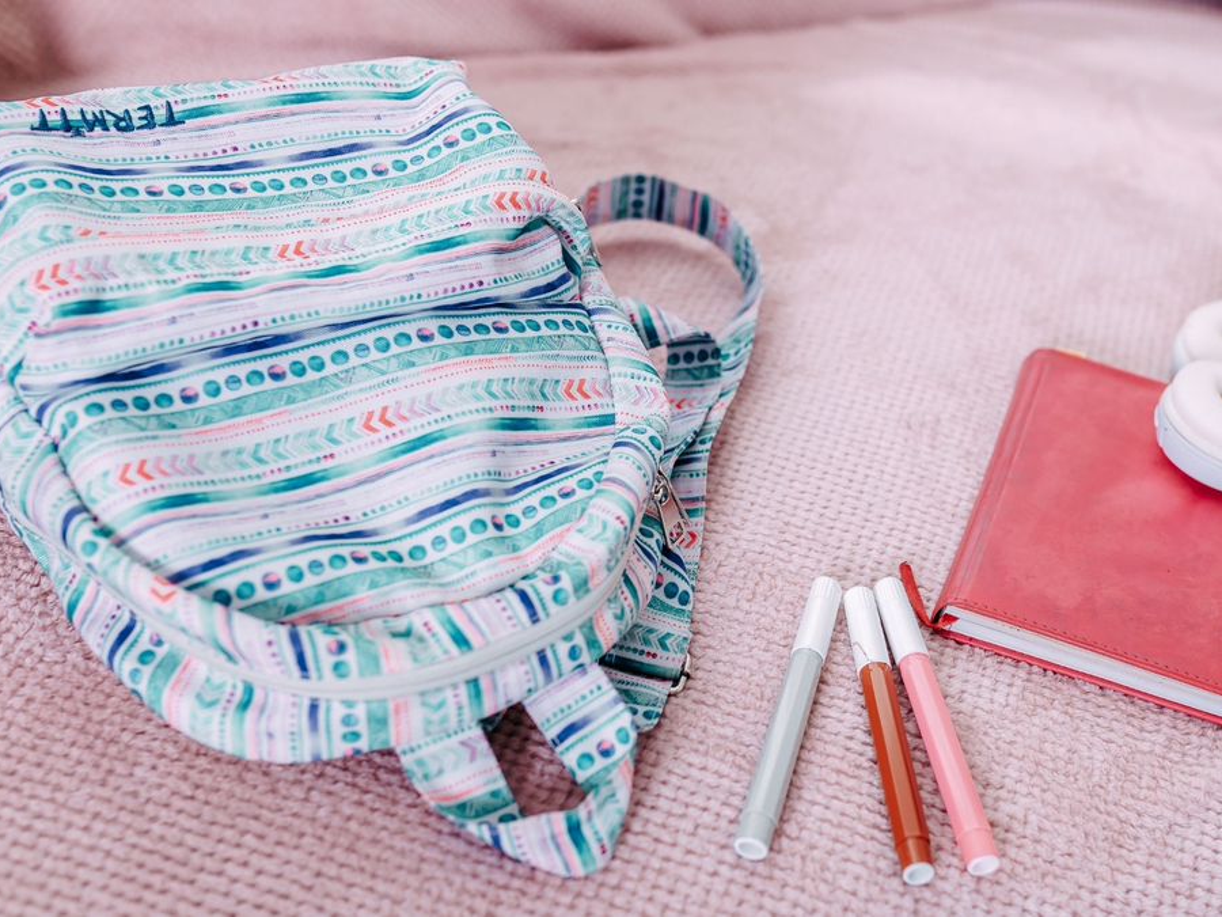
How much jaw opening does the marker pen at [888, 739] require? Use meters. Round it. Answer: 0.01 m
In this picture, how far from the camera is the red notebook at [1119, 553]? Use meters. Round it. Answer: 0.51 m
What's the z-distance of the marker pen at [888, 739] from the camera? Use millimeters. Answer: 449 mm
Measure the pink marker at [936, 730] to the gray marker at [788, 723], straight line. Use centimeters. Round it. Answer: 6 cm
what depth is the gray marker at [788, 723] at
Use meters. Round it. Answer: 0.45 m
